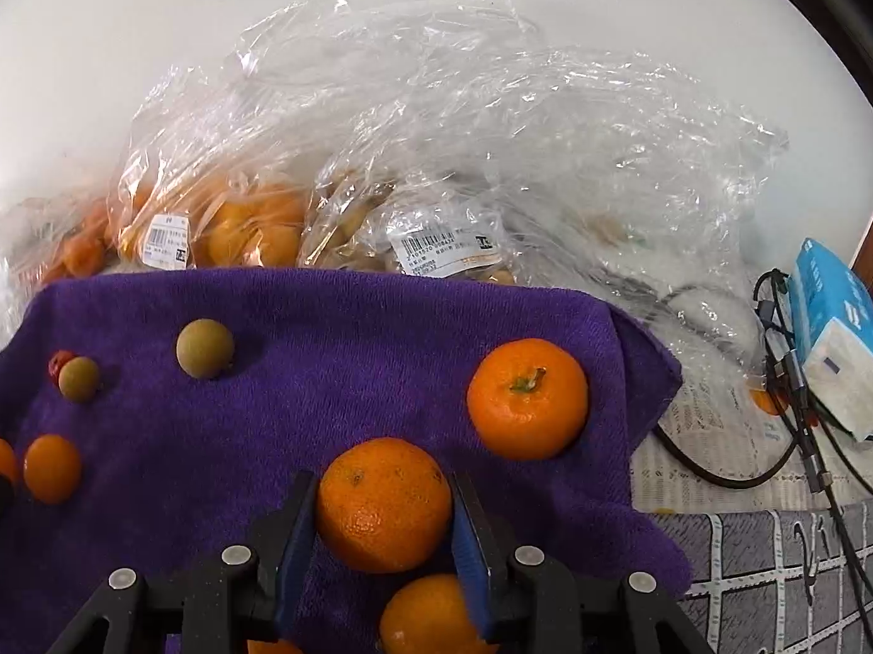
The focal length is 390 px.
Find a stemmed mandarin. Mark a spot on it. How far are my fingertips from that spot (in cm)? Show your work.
Where the fingertips would meet: pixel (384, 489), depth ≈ 12.9 cm
Stemmed mandarin: pixel (528, 399), depth ≈ 11.2 cm
Forward = object depth - fingertip depth = 11.2 - 12.9 = -1.7 cm
Right of the fingertips ≈ 4.4 cm
Down from the fingertips ≈ -3.2 cm
Total distance = √(forward² + right² + down²) = √((-1.7)² + 4.4² + (-3.2)²) = 5.7 cm
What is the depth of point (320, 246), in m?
0.182
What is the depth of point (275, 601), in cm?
6.6
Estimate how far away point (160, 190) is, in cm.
22.2
